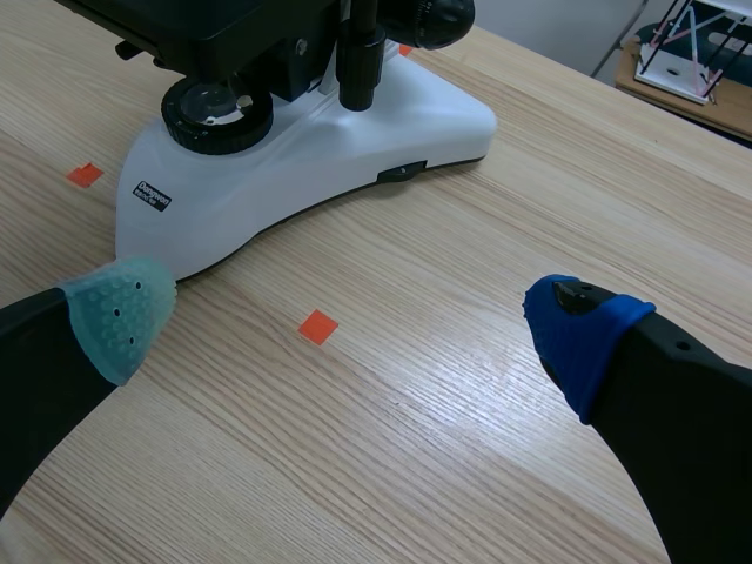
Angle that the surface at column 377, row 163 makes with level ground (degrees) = 86
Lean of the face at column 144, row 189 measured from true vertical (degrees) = 70
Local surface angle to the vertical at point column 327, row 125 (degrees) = 59
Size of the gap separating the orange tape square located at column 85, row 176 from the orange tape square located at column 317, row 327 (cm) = 20
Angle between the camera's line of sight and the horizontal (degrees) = 60
